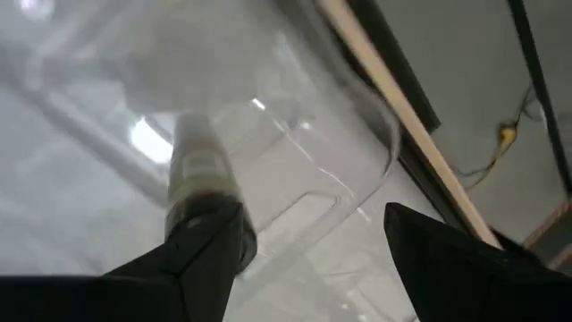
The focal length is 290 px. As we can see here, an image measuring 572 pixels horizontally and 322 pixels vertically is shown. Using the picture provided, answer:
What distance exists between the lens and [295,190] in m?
0.273

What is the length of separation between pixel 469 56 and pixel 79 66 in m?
1.556

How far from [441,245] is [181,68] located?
0.194m

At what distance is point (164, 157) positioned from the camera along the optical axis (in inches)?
8.80

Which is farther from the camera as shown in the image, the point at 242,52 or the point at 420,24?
the point at 420,24

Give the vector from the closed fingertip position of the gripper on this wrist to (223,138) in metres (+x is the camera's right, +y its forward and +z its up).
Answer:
(-0.062, 0.123, 0.040)

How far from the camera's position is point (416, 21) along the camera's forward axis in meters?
1.166

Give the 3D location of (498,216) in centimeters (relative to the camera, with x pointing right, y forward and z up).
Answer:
(138.1, 188.7, -34.3)

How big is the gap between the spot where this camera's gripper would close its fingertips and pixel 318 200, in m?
0.178

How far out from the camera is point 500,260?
63 millimetres

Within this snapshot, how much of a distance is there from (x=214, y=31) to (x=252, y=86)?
0.046 meters

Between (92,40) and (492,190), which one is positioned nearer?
(92,40)

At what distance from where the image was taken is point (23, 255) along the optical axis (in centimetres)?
21.8

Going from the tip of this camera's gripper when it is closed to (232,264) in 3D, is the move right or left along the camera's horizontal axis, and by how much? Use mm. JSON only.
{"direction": "left", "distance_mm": 28}

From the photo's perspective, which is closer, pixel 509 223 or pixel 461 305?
pixel 461 305

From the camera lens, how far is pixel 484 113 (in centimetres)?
149.0

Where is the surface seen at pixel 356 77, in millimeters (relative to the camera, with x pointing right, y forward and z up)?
(55, 236, 71)

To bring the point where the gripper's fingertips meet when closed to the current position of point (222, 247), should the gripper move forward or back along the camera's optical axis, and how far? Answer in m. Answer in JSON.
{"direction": "back", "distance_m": 0.027}

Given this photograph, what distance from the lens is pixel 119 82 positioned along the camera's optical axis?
0.195 m

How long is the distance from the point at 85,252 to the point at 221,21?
0.210 metres

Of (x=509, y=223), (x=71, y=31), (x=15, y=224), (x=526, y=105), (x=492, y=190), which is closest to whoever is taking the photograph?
(x=71, y=31)

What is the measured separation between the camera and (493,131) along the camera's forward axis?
156.6 cm

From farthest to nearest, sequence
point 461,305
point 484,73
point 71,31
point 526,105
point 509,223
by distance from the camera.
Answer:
point 509,223 → point 526,105 → point 484,73 → point 71,31 → point 461,305

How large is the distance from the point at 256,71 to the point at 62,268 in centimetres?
22.2

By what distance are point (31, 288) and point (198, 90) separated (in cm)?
19.4

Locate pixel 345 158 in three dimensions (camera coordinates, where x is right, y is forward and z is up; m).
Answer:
(0.054, 0.276, 0.005)

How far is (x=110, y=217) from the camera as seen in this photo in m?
0.228
